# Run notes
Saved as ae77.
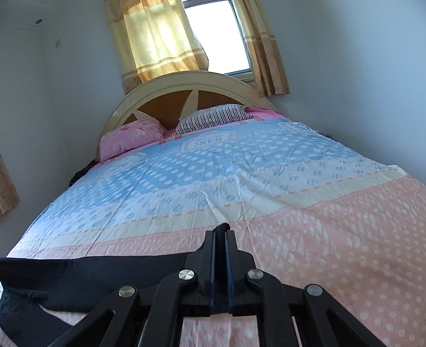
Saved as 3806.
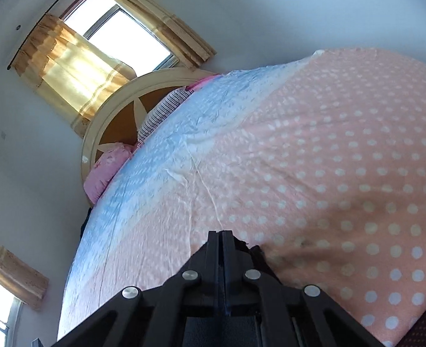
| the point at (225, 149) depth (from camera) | 1.3 ft. |
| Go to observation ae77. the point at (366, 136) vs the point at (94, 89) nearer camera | The point at (366, 136). |
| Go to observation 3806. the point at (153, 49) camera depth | 5.4 ft. |
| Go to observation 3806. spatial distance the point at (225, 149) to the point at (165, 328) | 1.2 ft. |
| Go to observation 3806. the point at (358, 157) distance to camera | 0.5 ft. |
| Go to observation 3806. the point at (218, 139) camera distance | 1.5 ft. |
